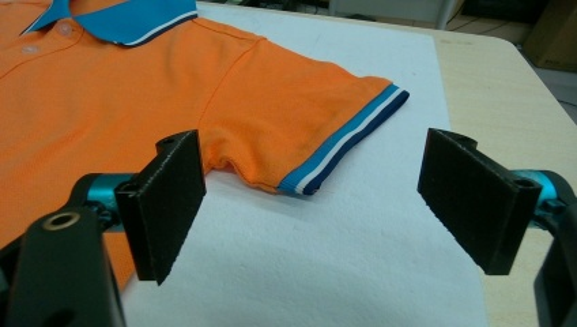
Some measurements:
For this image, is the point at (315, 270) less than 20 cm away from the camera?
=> yes
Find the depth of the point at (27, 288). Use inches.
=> Close to 1.9 in.
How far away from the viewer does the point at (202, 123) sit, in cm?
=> Roughly 20.0 cm from the viewpoint.
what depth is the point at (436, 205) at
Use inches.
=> Roughly 3.9 in from the viewpoint.
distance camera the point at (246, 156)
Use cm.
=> It's about 18.1 cm away.
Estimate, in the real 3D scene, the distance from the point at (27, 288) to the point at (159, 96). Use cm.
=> My estimate is 19.3 cm.
